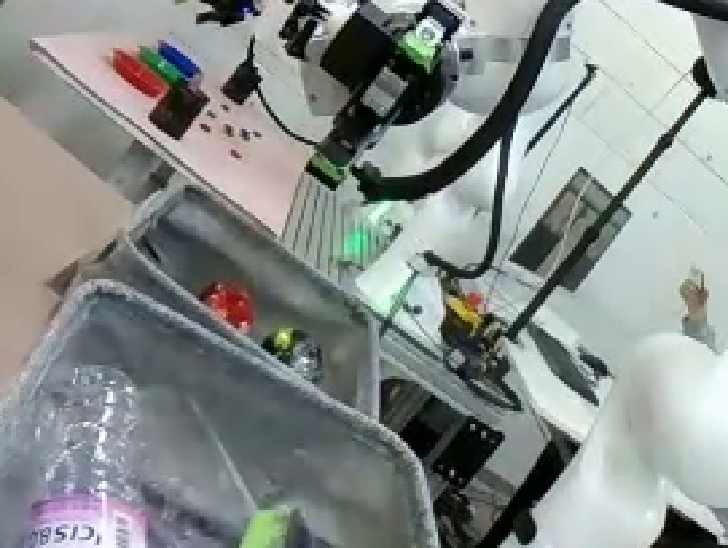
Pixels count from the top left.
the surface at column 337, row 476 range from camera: 59 cm
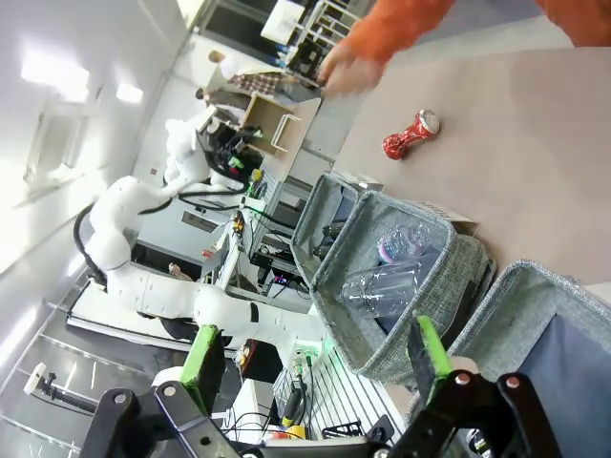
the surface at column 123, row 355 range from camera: 372 cm
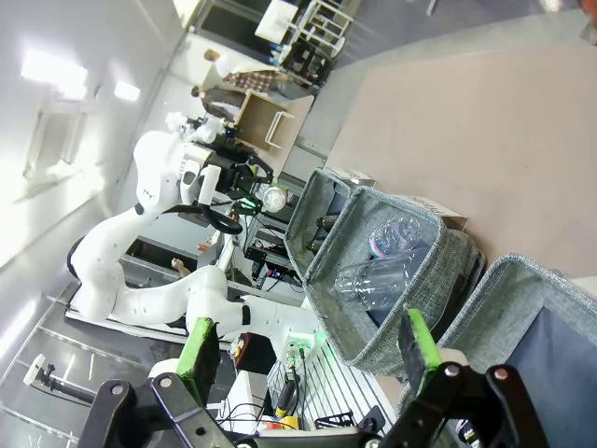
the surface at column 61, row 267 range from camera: 330 cm
